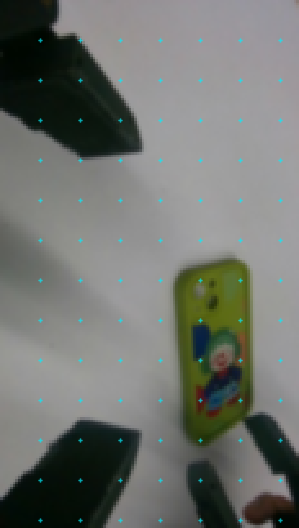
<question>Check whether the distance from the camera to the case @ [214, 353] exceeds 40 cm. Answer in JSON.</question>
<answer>{"estimate": false}</answer>
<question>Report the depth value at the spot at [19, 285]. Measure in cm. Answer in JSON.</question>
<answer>{"estimate_cm": 15.0}</answer>
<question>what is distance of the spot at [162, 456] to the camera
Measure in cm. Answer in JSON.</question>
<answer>{"estimate_cm": 22.0}</answer>
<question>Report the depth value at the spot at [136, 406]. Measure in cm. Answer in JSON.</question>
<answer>{"estimate_cm": 20.0}</answer>
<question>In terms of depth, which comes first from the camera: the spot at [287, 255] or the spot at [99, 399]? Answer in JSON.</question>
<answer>{"estimate": "spot at [99, 399]"}</answer>
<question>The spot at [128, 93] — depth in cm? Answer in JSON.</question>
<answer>{"estimate_cm": 17.3}</answer>
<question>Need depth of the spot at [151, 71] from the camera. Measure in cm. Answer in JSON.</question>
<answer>{"estimate_cm": 18.1}</answer>
